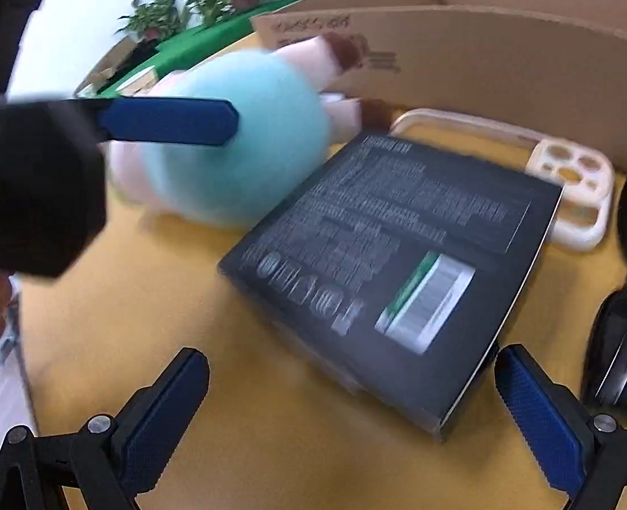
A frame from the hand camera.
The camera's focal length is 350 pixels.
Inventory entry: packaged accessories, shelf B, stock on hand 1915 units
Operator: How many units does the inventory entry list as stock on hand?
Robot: The entry lists 1915 units on hand.
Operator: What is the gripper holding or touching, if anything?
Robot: Possibly touching the black box.
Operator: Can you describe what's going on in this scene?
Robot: A gripper with dark blue pads is positioned around a black box printed with small text and a barcode label, above a yellowish-tan tabletop. Behind it are a light blue and pink plush toy, a pale phone-case-like frame and a cardboard box. Some green leaves and a green surface are visible in the far background.
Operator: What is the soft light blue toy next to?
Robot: The soft light blue toy is next to the black box.
Operator: Distance of the spot at pixel (575,165) from the lens? A rough figure will do.
Robot: ~14 cm
